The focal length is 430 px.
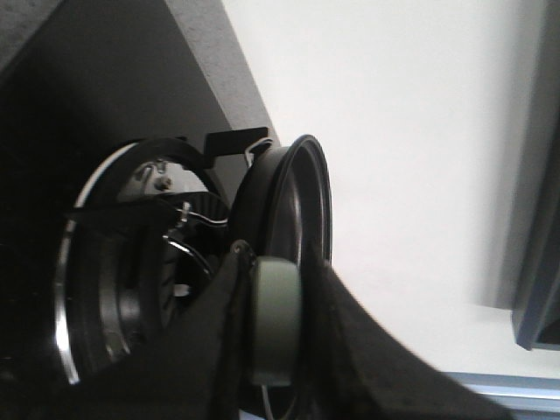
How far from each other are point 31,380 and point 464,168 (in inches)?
19.48

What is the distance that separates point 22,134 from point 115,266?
76 mm

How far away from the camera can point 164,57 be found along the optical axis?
0.995 feet

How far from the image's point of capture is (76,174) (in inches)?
8.49

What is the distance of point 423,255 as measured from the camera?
70.4cm

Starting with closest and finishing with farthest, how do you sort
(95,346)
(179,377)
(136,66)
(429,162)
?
(179,377)
(95,346)
(136,66)
(429,162)

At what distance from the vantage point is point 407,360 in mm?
70

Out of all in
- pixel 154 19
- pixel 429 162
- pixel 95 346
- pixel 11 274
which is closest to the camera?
pixel 11 274

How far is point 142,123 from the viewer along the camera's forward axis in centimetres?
27.2

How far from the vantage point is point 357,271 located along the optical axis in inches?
30.73

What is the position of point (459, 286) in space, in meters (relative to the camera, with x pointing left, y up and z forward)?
(-0.317, -0.170, 0.764)

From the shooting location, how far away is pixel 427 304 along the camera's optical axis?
0.84 m

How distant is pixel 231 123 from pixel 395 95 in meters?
0.18

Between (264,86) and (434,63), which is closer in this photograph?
(434,63)

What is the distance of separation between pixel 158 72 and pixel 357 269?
1.873ft

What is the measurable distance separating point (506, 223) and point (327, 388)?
612mm

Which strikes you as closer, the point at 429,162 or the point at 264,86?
the point at 264,86

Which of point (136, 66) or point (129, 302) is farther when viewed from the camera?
point (136, 66)

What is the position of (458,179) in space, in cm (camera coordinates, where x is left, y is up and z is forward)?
(-22.7, 1.4, 55.3)

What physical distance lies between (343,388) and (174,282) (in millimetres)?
180

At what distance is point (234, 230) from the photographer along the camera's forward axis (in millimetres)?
196

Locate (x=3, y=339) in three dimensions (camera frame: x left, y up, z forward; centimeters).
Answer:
(11.2, -6.0, 17.4)

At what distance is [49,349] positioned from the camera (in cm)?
19.4
